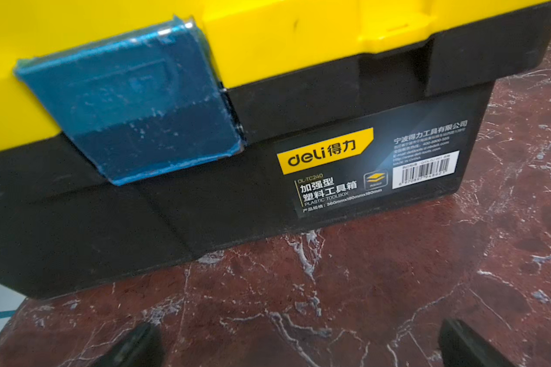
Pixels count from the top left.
Along the approach vector, what's the offset from the TCP to the toolbox at column 107, row 138? Answer in mm. Number only.
Answer: 49
To grab the toolbox at column 107, row 138, do I steer left or right?
Answer: left
Should the arm shift up or down, in the image from its camera, to be aimed at the toolbox at column 107, row 138?
Answer: up
